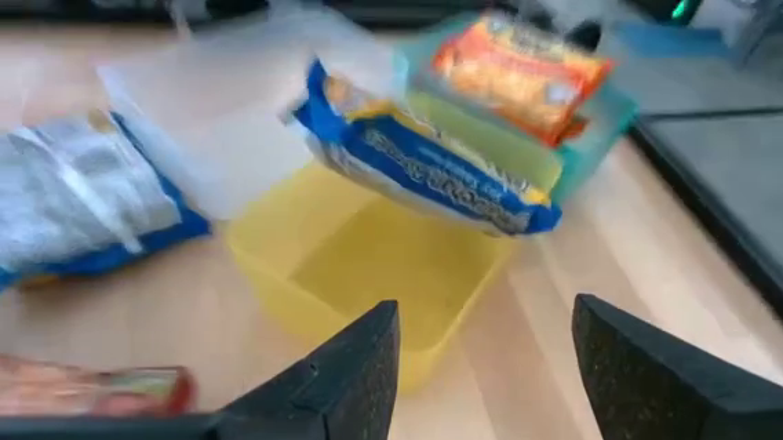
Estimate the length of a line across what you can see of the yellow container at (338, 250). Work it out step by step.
Real size ≈ 14.4 cm
Edge pixels: (245, 211), (462, 317)
Size in the image = √((462 − 245)² + (317 − 211)²) = 242 px
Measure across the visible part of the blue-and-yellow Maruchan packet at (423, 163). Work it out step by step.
Real size ≈ 3.7 cm
Edge pixels: (404, 201), (440, 133)
Size in the image = √((440 − 404)² + (201 − 133)²) = 77 px
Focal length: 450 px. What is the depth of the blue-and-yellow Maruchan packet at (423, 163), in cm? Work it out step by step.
Depth = focal length × real size / size in the image = 450 × 3.7 / 77 = 21.6 cm
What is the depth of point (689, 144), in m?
2.12
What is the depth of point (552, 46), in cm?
36.5
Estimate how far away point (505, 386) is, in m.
0.26
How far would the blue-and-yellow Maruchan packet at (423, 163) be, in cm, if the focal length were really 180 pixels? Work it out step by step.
Depth = focal length × real size / size in the image = 180 × 3.7 / 77 = 8.6 cm
